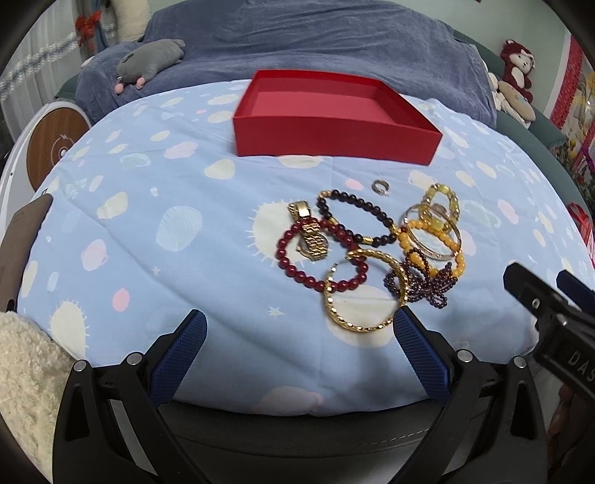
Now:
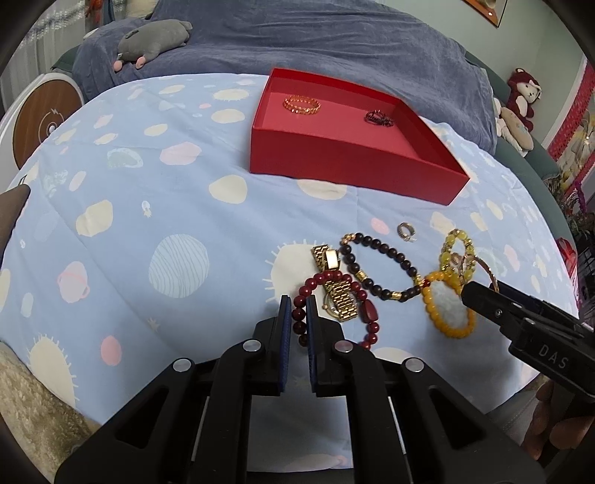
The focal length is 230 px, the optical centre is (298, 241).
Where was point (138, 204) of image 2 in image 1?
[147, 190]
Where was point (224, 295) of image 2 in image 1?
[213, 244]
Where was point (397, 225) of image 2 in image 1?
[371, 182]
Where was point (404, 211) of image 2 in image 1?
[380, 171]
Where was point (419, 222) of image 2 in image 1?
[395, 180]
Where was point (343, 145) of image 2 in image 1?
[310, 120]
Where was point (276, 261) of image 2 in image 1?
[257, 216]
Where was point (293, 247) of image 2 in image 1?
[272, 205]
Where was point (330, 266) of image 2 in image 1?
[301, 216]
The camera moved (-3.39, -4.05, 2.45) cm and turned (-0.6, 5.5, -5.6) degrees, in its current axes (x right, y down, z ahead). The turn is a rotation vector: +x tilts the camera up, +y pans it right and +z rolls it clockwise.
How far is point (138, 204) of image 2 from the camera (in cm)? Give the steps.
Same point in image 1: (147, 190)
Lens distortion: too large to triangulate
Depth ≈ 16.1 cm
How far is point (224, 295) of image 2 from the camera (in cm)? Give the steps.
Same point in image 1: (213, 244)
Lens distortion: small
Without the rotation = (213, 244) rotated by (0.6, -5.5, 5.6) degrees = (187, 232)
Shift in y = 232 − 295 = -63 px
Pixels from centre = 232 − 241 = -9 px
Depth = (focal length × move down − pixels from centre × move ahead) ÷ shift = (230 × (-4.05) − (-9) × 2.45) ÷ (-63) = (-931.5 − (-22.05)) ÷ (-63) = -909.45 ÷ (-63) = 14.4 cm
